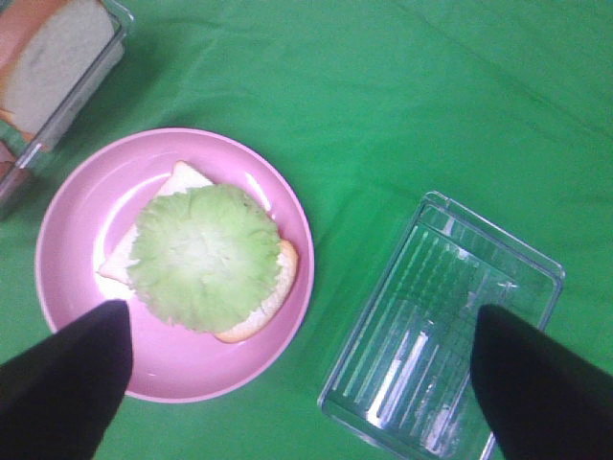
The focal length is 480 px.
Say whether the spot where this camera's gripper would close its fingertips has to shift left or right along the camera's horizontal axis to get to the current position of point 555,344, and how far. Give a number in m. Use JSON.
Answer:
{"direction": "right", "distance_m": 0.051}

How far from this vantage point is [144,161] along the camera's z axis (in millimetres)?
383

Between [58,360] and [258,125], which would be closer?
[58,360]

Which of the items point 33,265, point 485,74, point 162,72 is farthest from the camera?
point 485,74

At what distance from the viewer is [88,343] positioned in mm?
94

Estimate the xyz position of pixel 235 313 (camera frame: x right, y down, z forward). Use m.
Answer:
(-0.055, 0.077, 0.365)

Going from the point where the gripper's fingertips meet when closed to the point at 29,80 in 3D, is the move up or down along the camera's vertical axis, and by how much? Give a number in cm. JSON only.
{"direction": "up", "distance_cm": 11.3}

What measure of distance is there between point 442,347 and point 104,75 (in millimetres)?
359

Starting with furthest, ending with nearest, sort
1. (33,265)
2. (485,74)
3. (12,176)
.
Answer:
(485,74), (33,265), (12,176)

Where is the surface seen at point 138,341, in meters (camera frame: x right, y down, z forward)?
(-0.128, 0.098, 0.368)

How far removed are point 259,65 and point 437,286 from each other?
0.247 meters

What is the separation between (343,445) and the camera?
390 millimetres

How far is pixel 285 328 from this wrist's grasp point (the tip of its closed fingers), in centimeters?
25.7

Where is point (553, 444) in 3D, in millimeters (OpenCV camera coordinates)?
(46, 43, 90)

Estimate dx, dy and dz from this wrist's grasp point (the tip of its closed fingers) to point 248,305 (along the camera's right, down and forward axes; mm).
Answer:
(-45, 39, 247)

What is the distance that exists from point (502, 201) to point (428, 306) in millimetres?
119

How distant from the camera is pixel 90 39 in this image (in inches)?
13.28

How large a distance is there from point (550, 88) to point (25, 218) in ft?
1.556

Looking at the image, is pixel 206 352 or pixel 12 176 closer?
pixel 12 176

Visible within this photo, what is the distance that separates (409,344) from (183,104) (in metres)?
0.279

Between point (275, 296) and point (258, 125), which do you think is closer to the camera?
point (275, 296)

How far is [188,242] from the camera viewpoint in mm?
365

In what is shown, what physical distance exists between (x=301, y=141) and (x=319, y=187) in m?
0.043

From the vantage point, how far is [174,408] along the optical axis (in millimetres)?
375

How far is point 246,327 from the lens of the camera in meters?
0.367

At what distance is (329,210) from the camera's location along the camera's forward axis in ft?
1.352

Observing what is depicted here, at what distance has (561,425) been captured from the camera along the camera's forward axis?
8.8 cm
